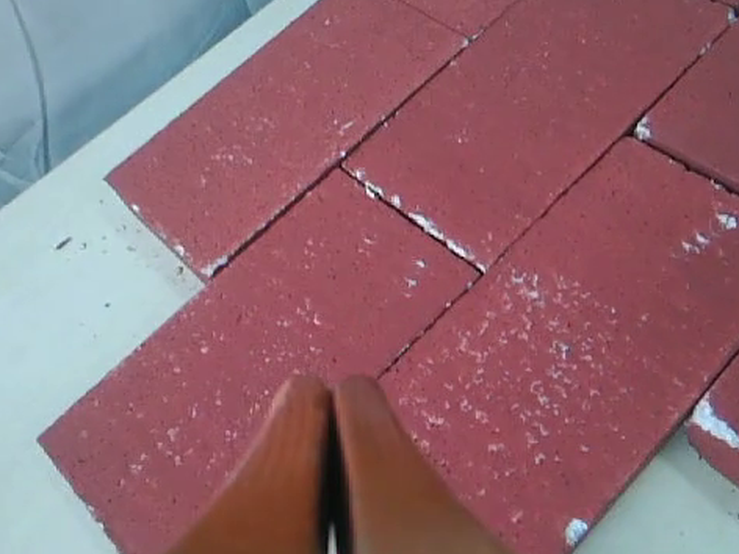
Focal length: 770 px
Looking at this photo, what's the depth of the spot at (326, 362)? (Unit: cm)
42.1 centimetres
Need depth of the spot at (695, 158) from the camera. (Unit: cm)
43.8 centimetres
Along the viewing direction, how far away is the spot at (608, 462)? (Unit: cm)
38.0 centimetres
What is the depth value of the spot at (198, 47)? (Unit: cm)
67.6 centimetres
Could you estimate how far the spot at (464, 307) is from the camera? (Unit: cm)
42.5 centimetres
what is distance of the spot at (548, 382) to the camera
(Unit: cm)
40.1 centimetres
Are the camera and the spot at (100, 85) separated by more than 120 centimetres? Reply YES or NO.
NO
